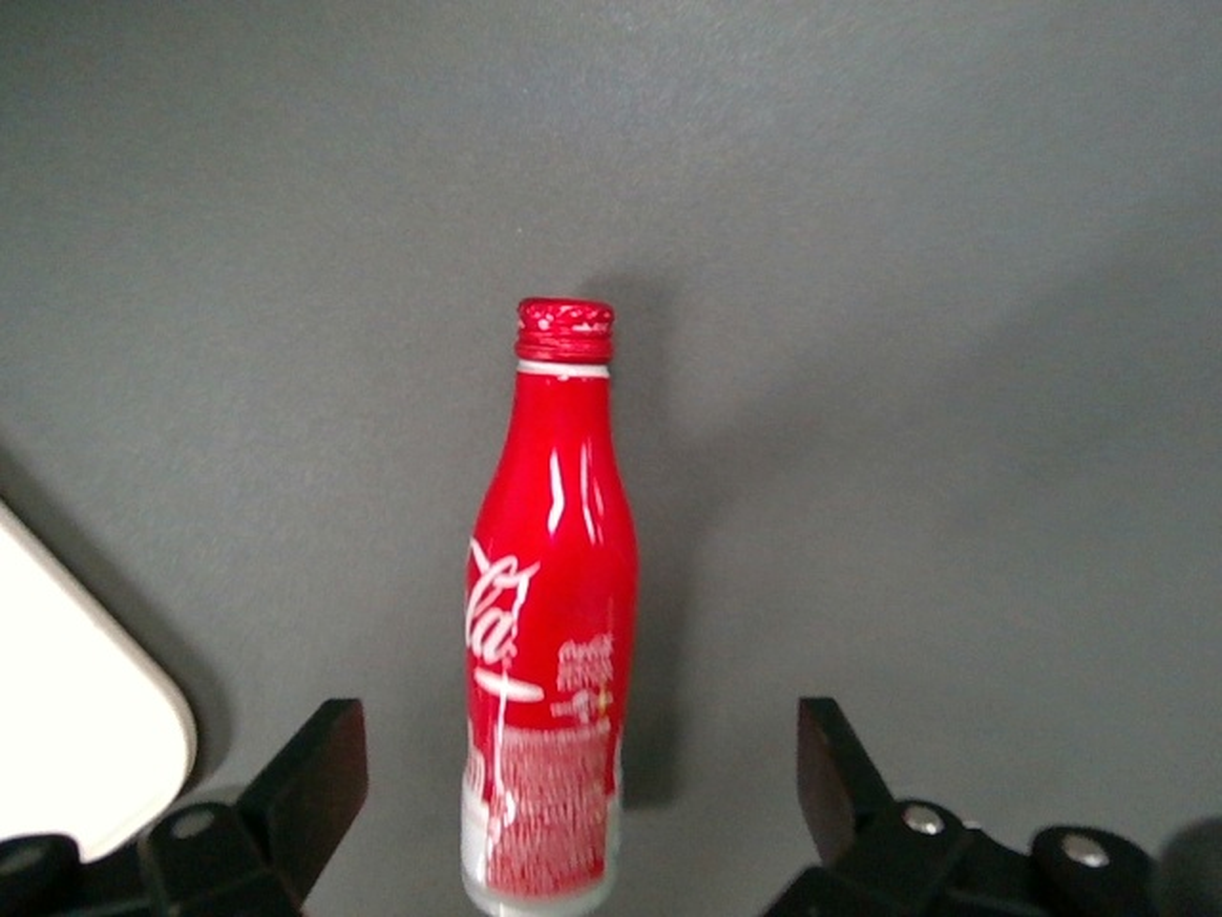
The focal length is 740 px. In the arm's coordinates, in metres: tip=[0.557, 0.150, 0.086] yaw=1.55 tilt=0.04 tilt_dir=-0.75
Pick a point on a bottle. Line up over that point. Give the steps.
Bottle: at (550, 640)
Where the gripper would land: (583, 656)
Offset right in the picture ≈ -0.008 m
Offset up in the picture ≈ 0.005 m
Picture right, in the arm's axes = (cos(yaw), sin(yaw)) = (cos(1.55), sin(1.55)) = (0.021, 1.000)
Picture up, in the arm's axes = (-sin(yaw), cos(yaw)) = (-1.000, 0.021)
Move = offset right × picture right + offset up × picture up = -0.008 × (0.021, 1.000) + 0.005 × (-1.000, 0.021) = (-0.005, -0.008) m
New position = tip + move = (0.557, 0.150) + (-0.005, -0.008) = (0.552, 0.142) m
Distance to move = √((-0.005)² + (-0.008)²) = 0.009 m
Lined up to begin with (within 0.02 m)? 0.009 < 0.02, so yes
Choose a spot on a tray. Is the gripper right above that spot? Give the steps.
Tray: at (79, 711)
Where the gripper would land: (583, 656)
Offset right in the picture ≈ -0.182 m
Offset up in the picture ≈ -0.046 m
Picture right, in the arm's axes = (cos(yaw), sin(yaw)) = (cos(1.55), sin(1.55)) = (0.021, 1.000)
Picture up, in the arm's axes = (-sin(yaw), cos(yaw)) = (-1.000, 0.021)
Move = offset right × picture right + offset up × picture up = -0.182 × (0.021, 1.000) + (-0.046) × (-1.000, 0.021) = (0.042, -0.183) m
New position = tip + move = (0.557, 0.150) + (0.042, -0.183) = (0.599, -0.033) m
Distance to move = √(0.042² + (-0.183)²) = 0.188 m
Lined up (within 0.02 m)? 0.188 ≥ 0.02, so no
